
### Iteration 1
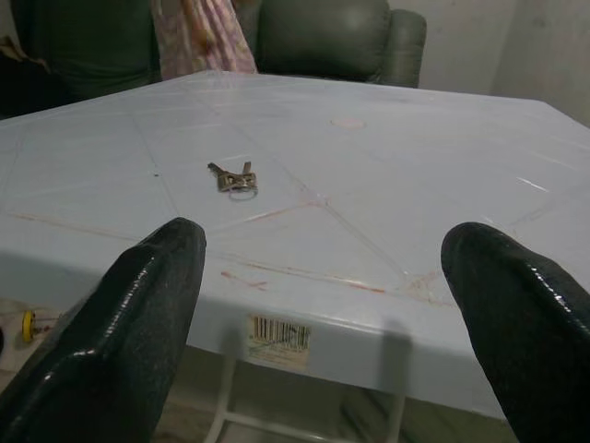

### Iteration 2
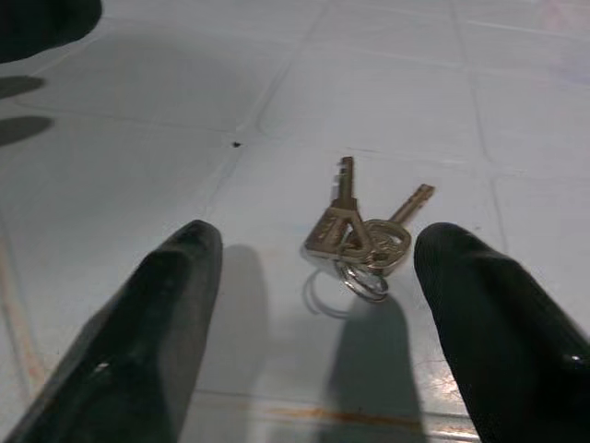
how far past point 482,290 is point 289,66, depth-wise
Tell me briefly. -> Looks like 5.0 inches.
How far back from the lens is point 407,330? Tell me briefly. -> 3.9 inches, roughly.
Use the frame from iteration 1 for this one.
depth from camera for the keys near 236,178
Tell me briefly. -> About 12.1 inches.
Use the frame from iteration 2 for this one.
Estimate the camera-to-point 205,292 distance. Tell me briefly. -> That's 3.6 inches.
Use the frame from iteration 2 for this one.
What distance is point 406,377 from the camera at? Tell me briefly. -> I'd say 3.6 inches.
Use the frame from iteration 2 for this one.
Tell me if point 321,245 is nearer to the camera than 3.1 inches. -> No.
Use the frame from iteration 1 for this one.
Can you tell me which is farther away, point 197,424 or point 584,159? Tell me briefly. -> The more distant is point 197,424.
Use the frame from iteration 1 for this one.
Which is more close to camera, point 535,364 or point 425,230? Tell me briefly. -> Point 535,364 is nearer.
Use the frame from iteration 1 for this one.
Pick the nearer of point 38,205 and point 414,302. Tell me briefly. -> Point 414,302 is nearer.
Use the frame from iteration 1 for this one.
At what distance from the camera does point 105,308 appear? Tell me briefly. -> Approximately 2.4 inches.
